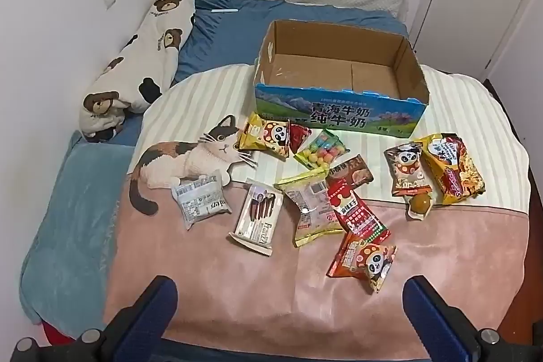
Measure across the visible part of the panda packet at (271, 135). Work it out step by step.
Physical size ≈ 8.2 cm
Edges: (243, 129), (288, 139)
Size in the image = √((288 - 243)² + (139 - 129)²) = 46 px
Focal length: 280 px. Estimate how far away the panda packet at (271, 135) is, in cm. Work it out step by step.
Depth = focal length × physical size / size in the image = 280 × 8.2 / 46 = 49.9 cm
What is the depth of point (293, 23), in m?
0.542
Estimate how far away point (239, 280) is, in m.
0.403
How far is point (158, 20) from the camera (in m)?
1.060
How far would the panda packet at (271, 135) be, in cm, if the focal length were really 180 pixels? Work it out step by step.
Depth = focal length × physical size / size in the image = 180 × 8.2 / 46 = 32.1 cm
